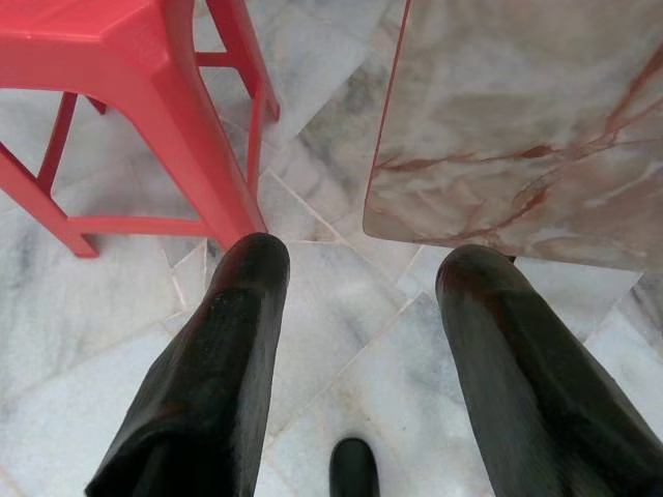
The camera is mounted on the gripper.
### How far does the camera sit from the point at x=58, y=291 (inches)? Just the number.
27.9

### I want to know how far the point at x=644, y=253 is from the marble floor at x=341, y=299. Answer in inches. Just the number.
16.6

### Looking at this photo, would you say the marble floor at x=341, y=299 is nearer to the camera than the point at x=644, y=253?
no

### What is the distance between the point at x=149, y=289 and the point at x=514, y=28, measured point to point (inches)? Just the number.
26.1

### At what distance from the camera does the point at x=183, y=38 appear (inches)? Just the number.
14.5

### Depth of the point at x=404, y=405 from the viewer (inches)? Just the number.
25.7

### The point at x=608, y=216 or the point at x=149, y=289, which one's closer?
point at x=608, y=216

### So how far away from us is the point at x=514, y=28 in this picture (inches)? Just the number.
8.5

